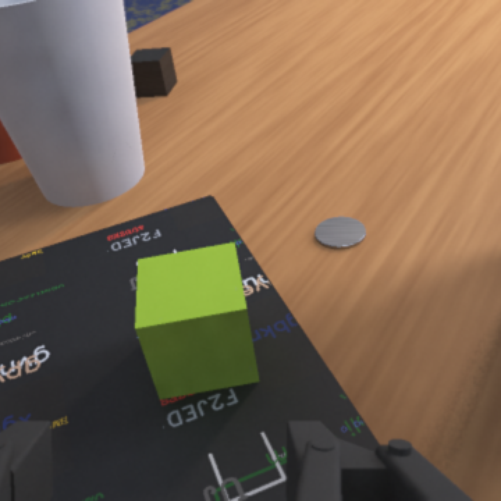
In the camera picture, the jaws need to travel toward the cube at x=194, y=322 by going up.
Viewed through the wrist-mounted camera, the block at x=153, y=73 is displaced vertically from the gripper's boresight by 6 inches up.
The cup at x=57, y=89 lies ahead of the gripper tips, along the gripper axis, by 5 inches.
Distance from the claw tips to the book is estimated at 3 inches.
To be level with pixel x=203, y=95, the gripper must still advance 11 inches.
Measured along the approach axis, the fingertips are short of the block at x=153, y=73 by 11 inches.
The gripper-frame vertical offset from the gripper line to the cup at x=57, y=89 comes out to 4 inches up.
